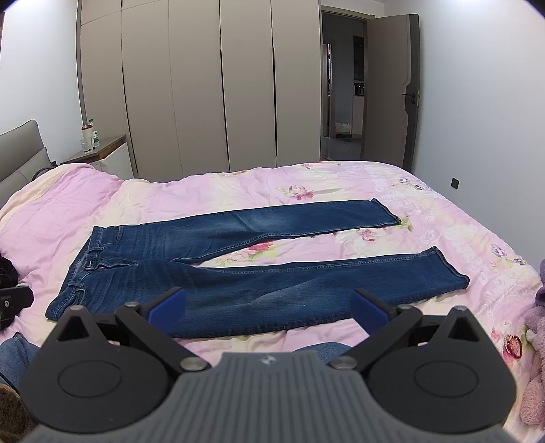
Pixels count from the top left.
- What's the spatial distance between the point at (355, 97) and the point at (392, 292)?
1: 4.72 meters
2: 7.52 meters
- 1: 4.72 meters
- Could you estimate how far the point at (392, 292) is from the camera?
1: 0.52 meters
2: 1.08 meters
- 1: 0.52 meters
- how far apart the point at (157, 134) and the point at (145, 251)
1: 2.96 meters
2: 1.71 meters
- 2: 1.71 meters
- the depth at the point at (157, 134)?
1: 4.07 meters
2: 1.96 meters
3: 8.43 meters
4: 17.46 meters
- 2: 1.96 meters
